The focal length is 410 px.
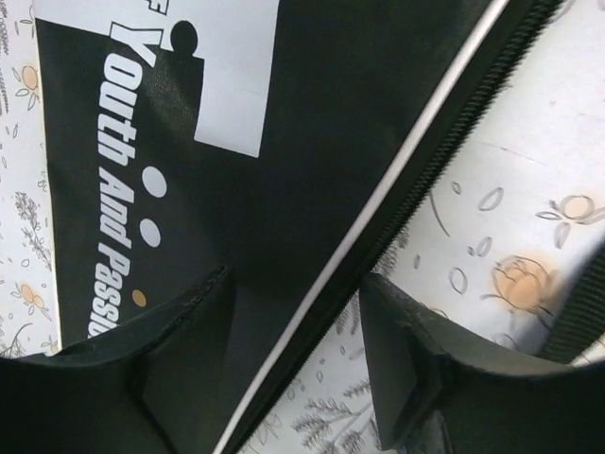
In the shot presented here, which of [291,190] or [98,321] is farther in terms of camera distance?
[98,321]

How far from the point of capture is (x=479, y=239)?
134mm

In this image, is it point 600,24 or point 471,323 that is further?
point 471,323

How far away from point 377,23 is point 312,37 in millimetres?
19

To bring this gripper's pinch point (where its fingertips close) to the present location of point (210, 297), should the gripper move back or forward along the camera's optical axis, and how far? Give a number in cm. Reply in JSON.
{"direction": "back", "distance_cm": 3.8}

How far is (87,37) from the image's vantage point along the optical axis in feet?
0.48

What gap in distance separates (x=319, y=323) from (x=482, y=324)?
0.194 feet

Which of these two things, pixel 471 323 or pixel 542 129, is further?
pixel 471 323

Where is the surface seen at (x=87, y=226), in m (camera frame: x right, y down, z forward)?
(-0.097, 0.000, 0.182)

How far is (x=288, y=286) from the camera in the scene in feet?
0.49

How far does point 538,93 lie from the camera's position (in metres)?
0.11

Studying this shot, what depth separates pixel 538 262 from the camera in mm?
129

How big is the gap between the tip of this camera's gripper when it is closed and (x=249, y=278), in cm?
1.9

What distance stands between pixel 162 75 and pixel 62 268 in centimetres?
11.9

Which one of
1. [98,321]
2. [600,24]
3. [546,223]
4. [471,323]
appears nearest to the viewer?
[600,24]

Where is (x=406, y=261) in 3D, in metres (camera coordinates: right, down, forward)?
(0.037, 0.013, 0.147)

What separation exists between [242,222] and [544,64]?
4.17 inches

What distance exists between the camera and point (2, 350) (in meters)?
0.30

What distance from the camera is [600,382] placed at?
32 millimetres

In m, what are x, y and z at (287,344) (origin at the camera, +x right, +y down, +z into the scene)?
(-0.006, 0.046, 0.159)

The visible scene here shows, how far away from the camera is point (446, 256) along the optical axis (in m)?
0.14

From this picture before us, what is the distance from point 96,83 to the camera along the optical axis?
15.1 centimetres

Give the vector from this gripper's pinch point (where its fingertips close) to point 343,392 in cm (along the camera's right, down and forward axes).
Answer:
(2.1, 5.4, 3.1)

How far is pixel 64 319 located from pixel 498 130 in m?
0.23

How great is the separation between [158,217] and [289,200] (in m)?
0.06

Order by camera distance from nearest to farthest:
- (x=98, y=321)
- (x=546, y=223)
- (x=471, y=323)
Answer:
(x=546, y=223), (x=471, y=323), (x=98, y=321)

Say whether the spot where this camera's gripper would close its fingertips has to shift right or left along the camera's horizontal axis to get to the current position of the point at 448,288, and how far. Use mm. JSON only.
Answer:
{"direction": "right", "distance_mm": 54}
